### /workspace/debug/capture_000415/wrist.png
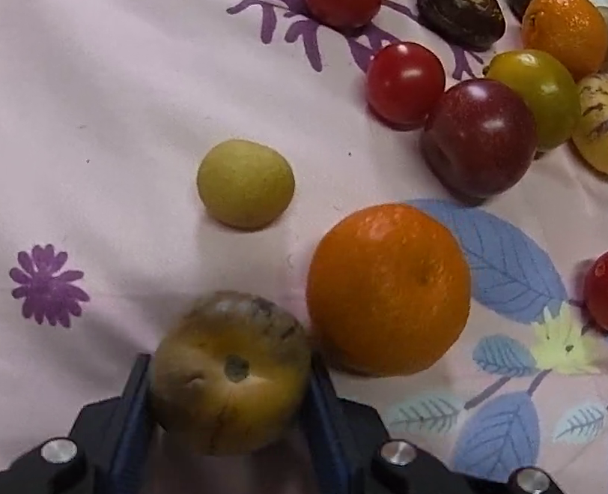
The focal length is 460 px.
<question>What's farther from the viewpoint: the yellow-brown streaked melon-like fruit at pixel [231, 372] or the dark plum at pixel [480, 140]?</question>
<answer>the dark plum</answer>
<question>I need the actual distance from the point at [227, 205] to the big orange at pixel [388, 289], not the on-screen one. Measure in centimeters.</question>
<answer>5.2 cm</answer>
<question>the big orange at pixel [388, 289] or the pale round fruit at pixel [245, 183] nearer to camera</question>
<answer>the big orange</answer>
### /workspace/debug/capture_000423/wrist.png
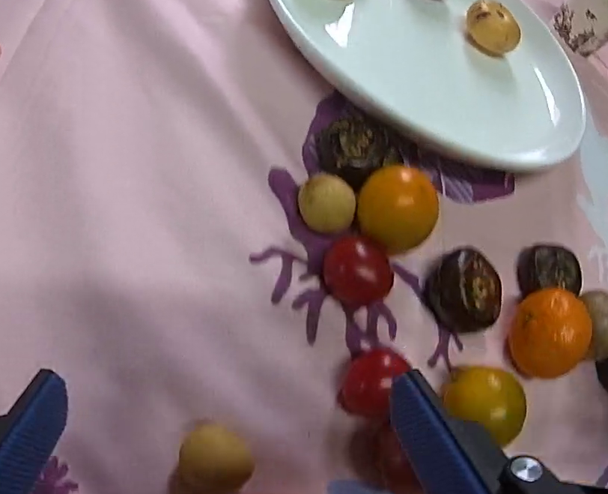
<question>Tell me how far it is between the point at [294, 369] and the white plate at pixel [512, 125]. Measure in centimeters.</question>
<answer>23.0 cm</answer>
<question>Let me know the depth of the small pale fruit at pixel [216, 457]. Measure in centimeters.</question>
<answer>15.3 cm</answer>
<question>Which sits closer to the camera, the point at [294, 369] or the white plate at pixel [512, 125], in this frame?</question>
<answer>the point at [294, 369]</answer>
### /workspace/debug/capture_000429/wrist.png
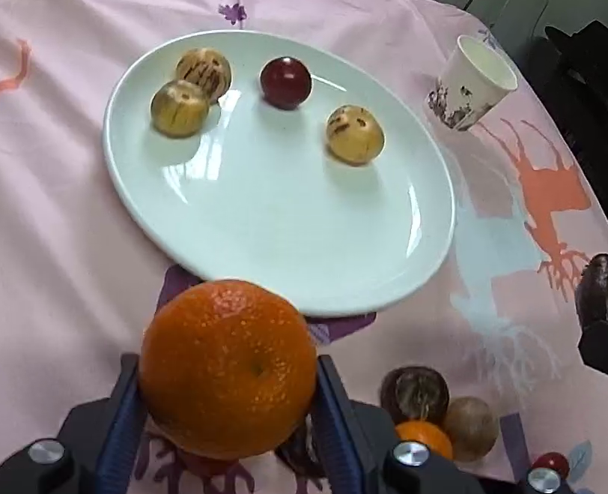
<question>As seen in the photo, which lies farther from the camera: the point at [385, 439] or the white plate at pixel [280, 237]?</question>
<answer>the white plate at pixel [280, 237]</answer>
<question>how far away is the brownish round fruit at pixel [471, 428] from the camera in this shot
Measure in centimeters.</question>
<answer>25.2 cm</answer>
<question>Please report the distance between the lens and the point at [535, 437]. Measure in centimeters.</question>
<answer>30.2 cm</answer>
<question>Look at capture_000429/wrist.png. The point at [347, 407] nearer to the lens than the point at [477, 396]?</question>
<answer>yes</answer>
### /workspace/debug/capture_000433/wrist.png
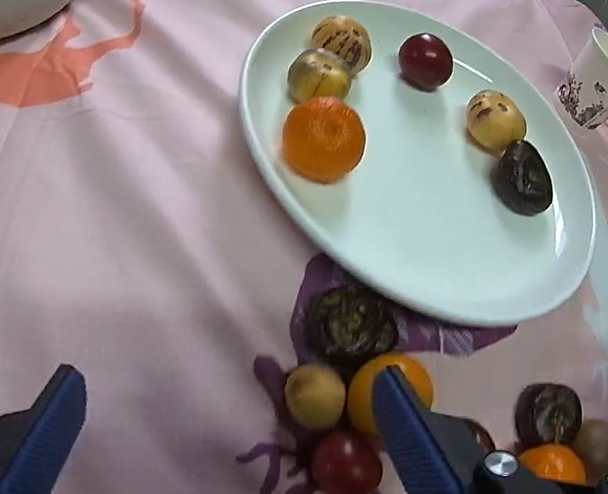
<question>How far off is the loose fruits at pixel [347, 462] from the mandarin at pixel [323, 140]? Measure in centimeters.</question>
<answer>15.9 cm</answer>
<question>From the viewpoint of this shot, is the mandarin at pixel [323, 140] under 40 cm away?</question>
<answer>yes</answer>
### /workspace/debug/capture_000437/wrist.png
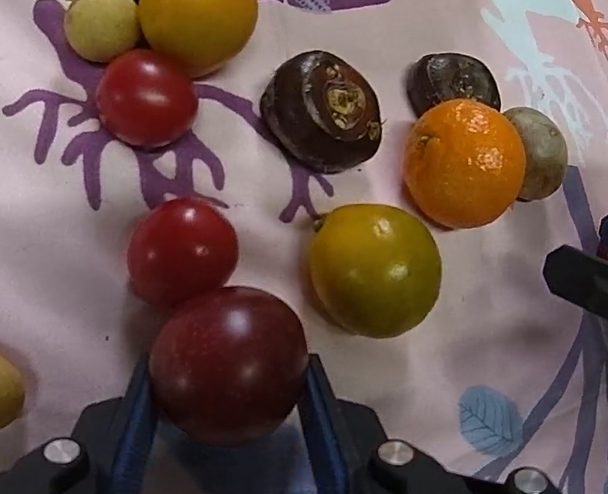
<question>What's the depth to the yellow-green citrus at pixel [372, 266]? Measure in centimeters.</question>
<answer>12.7 cm</answer>
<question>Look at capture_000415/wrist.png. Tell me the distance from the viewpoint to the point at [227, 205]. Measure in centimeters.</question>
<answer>13.0 cm</answer>
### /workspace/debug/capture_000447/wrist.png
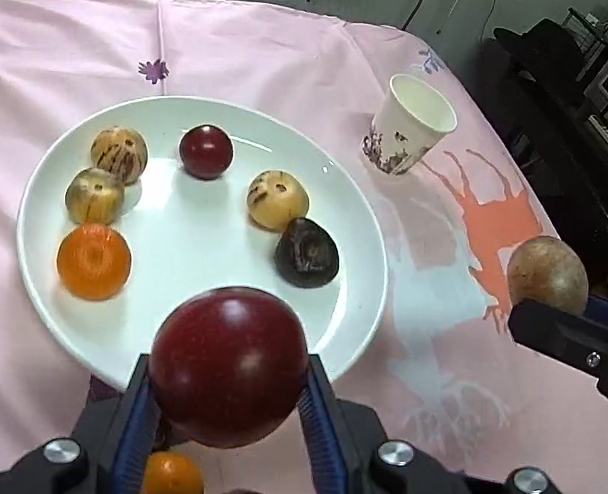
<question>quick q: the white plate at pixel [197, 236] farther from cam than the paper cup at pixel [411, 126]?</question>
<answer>no</answer>
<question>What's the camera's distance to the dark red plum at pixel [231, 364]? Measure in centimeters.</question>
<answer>9.4 cm</answer>
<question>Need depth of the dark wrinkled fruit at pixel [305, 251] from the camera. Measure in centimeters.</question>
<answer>32.1 cm</answer>
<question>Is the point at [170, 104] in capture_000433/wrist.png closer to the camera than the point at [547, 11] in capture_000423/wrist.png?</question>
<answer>yes</answer>
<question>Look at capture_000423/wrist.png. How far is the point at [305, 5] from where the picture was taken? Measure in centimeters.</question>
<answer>28.0 cm</answer>
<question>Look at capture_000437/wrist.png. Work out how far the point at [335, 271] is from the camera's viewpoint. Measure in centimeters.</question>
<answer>13.0 cm</answer>
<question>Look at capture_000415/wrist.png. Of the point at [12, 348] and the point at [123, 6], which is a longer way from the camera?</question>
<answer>the point at [123, 6]</answer>
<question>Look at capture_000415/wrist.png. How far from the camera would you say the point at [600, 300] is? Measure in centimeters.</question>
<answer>14.3 cm</answer>
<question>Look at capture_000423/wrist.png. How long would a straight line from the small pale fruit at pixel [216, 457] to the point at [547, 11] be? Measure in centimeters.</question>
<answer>51.9 cm</answer>
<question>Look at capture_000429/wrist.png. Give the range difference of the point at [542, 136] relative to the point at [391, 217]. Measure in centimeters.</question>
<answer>15.3 cm</answer>
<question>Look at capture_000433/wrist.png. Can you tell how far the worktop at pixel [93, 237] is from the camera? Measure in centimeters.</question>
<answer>21.5 cm</answer>
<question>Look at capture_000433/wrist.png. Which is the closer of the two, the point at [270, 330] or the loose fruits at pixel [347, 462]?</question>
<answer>the loose fruits at pixel [347, 462]</answer>
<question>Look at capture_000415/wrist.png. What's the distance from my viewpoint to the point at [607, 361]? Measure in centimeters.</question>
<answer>14.7 cm</answer>
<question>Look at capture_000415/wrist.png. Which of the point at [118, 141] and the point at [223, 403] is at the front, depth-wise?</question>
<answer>the point at [223, 403]</answer>
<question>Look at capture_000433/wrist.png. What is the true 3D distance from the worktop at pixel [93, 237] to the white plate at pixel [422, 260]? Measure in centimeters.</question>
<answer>17.9 cm</answer>
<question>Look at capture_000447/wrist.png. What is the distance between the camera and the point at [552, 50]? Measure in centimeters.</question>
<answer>110.5 cm</answer>
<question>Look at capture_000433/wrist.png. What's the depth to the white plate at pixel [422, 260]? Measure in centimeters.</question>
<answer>25.6 cm</answer>
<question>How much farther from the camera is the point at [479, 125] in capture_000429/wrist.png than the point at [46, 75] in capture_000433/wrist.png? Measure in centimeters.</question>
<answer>22.4 cm</answer>
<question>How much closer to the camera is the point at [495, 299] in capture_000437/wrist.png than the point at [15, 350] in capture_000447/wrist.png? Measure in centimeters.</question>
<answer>4.8 cm</answer>
